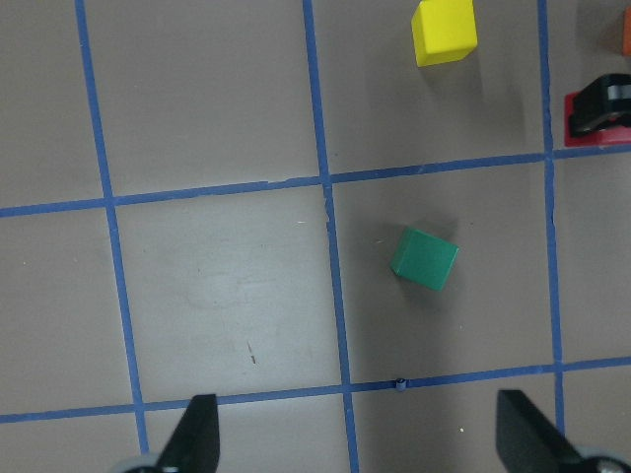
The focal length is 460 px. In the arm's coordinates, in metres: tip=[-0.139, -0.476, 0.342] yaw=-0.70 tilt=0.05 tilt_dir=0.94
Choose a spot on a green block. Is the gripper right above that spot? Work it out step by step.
Green block: pixel (424, 258)
Going straight down, the gripper lands at: (333, 271)
Offset right in the picture ≈ 0.090 m
Offset up in the picture ≈ 0.018 m
Picture right, in the arm's axes = (cos(yaw), sin(yaw)) = (cos(-0.70), sin(-0.70)) = (0.765, -0.644)
Picture up, in the arm's axes = (-sin(yaw), cos(yaw)) = (0.644, 0.765)
Move = offset right × picture right + offset up × picture up = 0.090 × (0.765, -0.644) + 0.018 × (0.644, 0.765) = (0.080, -0.044) m
New position = tip + move = (-0.139, -0.476) + (0.080, -0.044) = (-0.059, -0.520) m
Distance to move = √(0.080² + (-0.044)²) = 0.091 m
Lined up (within 0.02 m)? 0.091 ≥ 0.02, so no
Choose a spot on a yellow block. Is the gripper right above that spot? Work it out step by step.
Yellow block: pixel (444, 24)
Going straight down, the gripper lands at: (333, 271)
Offset right in the picture ≈ 0.107 m
Offset up in the picture ≈ 0.241 m
Picture right, in the arm's axes = (cos(yaw), sin(yaw)) = (cos(-0.70), sin(-0.70)) = (0.765, -0.644)
Picture up, in the arm's axes = (-sin(yaw), cos(yaw)) = (0.644, 0.765)
Move = offset right × picture right + offset up × picture up = 0.107 × (0.765, -0.644) + 0.241 × (0.644, 0.765) = (0.237, 0.115) m
New position = tip + move = (-0.139, -0.476) + (0.237, 0.115) = (0.098, -0.361) m
Distance to move = √(0.237² + 0.115²) = 0.263 m
Lined up (within 0.02 m)? 0.263 ≥ 0.02, so no
